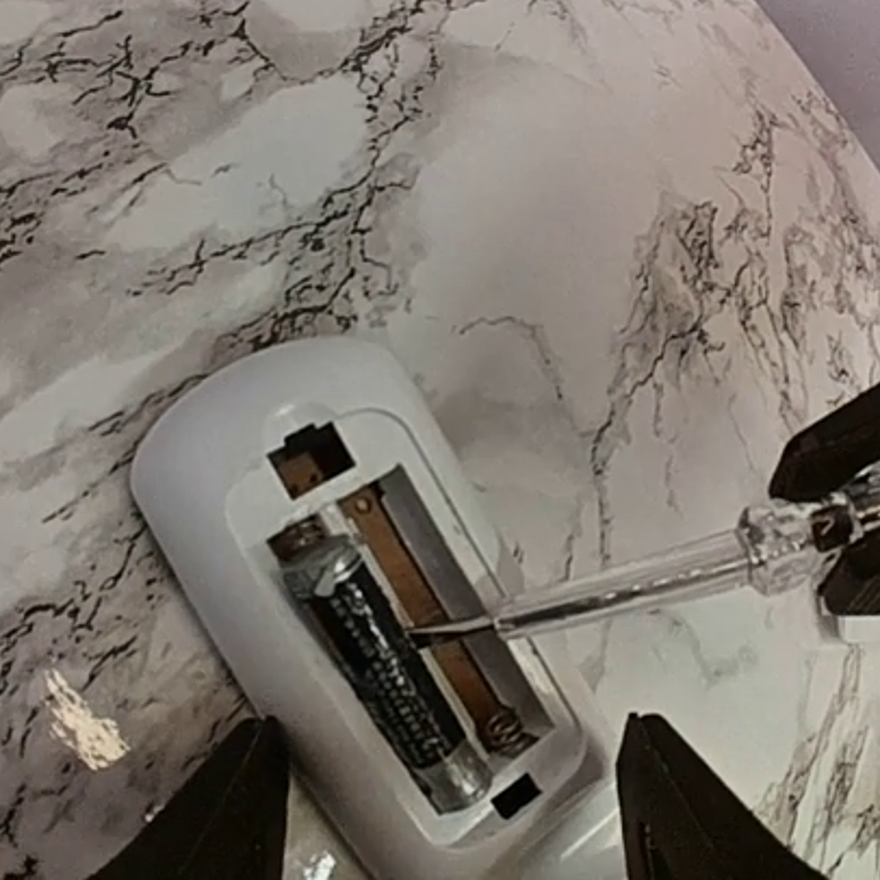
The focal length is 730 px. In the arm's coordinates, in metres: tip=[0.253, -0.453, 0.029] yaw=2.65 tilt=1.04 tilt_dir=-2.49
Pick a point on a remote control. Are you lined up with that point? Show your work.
Remote control: at (226, 493)
Going straight down, the gripper lands at: (452, 754)
Offset right in the picture ~ -0.035 m
Offset up in the picture ~ 0.033 m
Picture right, in the arm's axes = (cos(yaw), sin(yaw)) = (cos(2.65), sin(2.65)) = (-0.882, 0.472)
Picture up, in the arm's axes = (-sin(yaw), cos(yaw)) = (-0.472, -0.882)
Move = offset right * picture right + offset up * picture up = -0.035 * (-0.882, 0.472) + 0.033 * (-0.472, -0.882) = (0.015, -0.046) m
Target = tip + move = (0.253, -0.453) + (0.015, -0.046) = (0.268, -0.499) m
Length of the move = sqrt(0.015**2 + (-0.046)**2) = 0.048 m
Lined up (within 0.02 m)? 0.048 >= 0.02, so no
